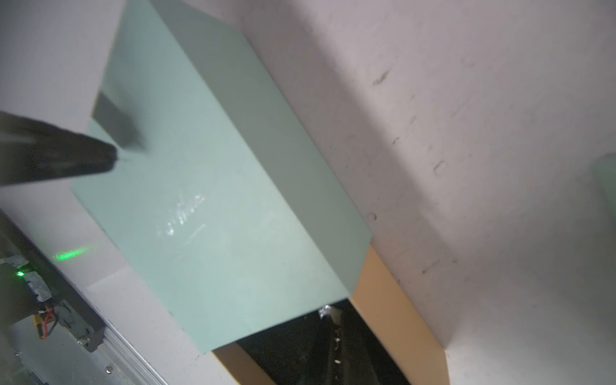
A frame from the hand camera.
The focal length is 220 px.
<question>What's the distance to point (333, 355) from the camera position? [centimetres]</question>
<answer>Roughly 6.8cm.</answer>
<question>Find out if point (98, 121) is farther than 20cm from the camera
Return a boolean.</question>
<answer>False</answer>
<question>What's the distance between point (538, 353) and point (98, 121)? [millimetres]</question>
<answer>179mm</answer>
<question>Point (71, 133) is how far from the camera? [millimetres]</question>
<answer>64mm or so.</answer>
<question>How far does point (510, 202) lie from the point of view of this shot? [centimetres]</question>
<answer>Around 6.8cm.</answer>
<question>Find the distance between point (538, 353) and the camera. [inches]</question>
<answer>The camera is 3.1in from point (538, 353).</answer>
